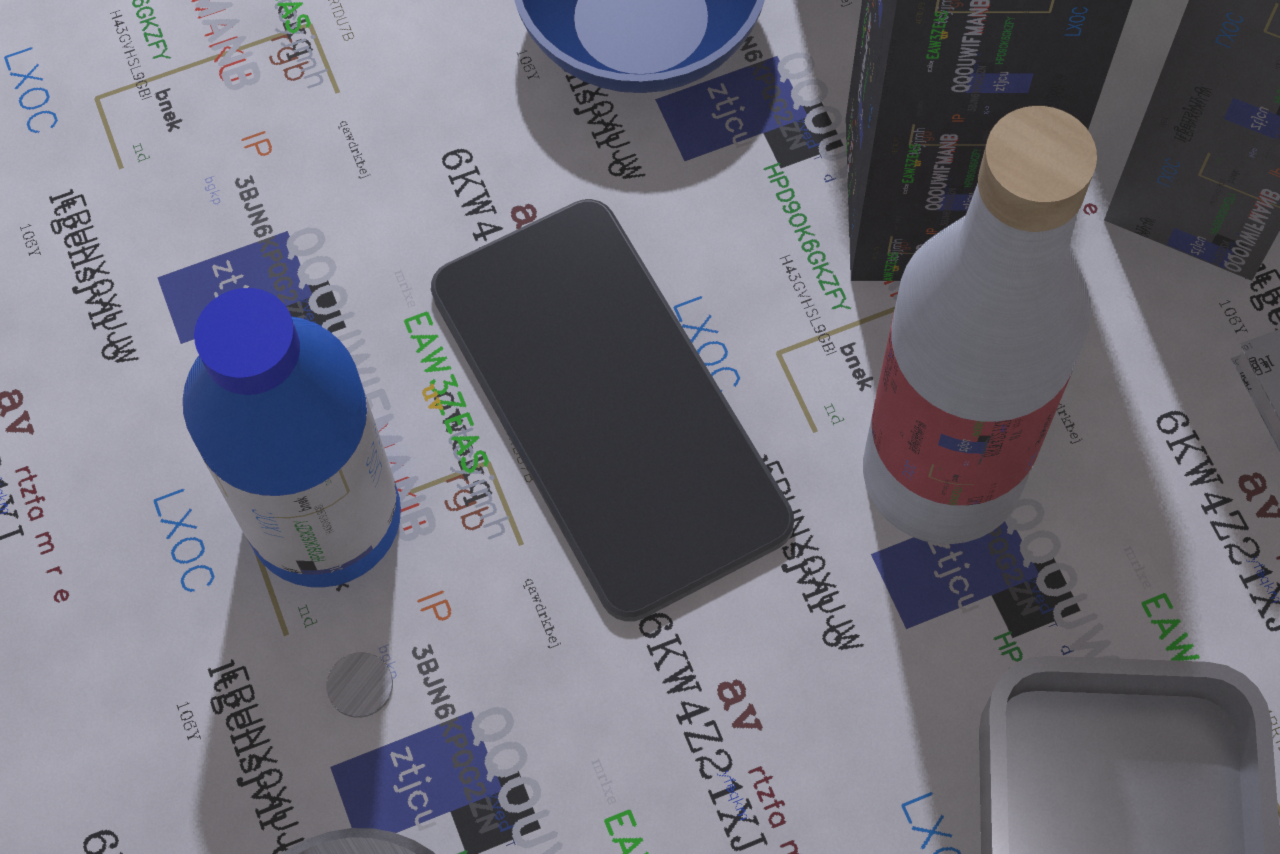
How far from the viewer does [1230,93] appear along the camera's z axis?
723 mm

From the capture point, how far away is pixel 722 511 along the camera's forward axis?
777mm

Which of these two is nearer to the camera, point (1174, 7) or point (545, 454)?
point (545, 454)

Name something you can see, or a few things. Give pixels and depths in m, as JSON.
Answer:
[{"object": "coin", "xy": [359, 685], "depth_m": 0.760}]

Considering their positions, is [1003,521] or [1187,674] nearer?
[1187,674]

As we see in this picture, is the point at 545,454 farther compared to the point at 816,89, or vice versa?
the point at 816,89

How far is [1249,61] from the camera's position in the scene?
0.703 metres

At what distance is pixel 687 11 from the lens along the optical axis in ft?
2.839

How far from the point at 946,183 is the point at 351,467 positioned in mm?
231

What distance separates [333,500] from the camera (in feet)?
2.324

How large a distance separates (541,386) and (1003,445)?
0.188 meters

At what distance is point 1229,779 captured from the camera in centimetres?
74.0

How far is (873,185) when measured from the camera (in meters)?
0.751

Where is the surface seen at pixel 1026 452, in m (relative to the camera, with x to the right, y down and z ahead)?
(0.129, 0.009, 0.712)

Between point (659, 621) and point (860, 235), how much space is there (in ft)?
0.526

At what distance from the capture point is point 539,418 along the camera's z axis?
0.792 m

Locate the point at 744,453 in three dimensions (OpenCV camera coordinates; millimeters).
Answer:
(39, 10, 785)

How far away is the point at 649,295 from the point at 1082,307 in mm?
209
